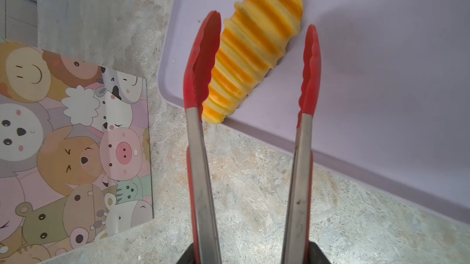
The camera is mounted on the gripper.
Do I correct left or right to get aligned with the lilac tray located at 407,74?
Right, judging by the image.
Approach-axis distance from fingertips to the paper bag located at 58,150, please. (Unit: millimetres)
Something like 126 millimetres.
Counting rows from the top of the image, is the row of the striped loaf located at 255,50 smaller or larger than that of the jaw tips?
The row number is smaller for the striped loaf located at 255,50.
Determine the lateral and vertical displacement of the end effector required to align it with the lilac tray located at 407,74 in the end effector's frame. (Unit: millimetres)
You'd move 127 millimetres to the right and 62 millimetres up.
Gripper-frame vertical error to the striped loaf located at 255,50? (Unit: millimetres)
Go 77 millimetres up.
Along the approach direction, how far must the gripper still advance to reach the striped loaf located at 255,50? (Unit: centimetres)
13.6 centimetres from the fingertips.
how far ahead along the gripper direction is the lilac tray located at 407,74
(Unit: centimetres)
Close to 10.1 centimetres.
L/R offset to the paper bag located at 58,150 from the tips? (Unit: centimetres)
Estimate: 20.5 centimetres to the left.
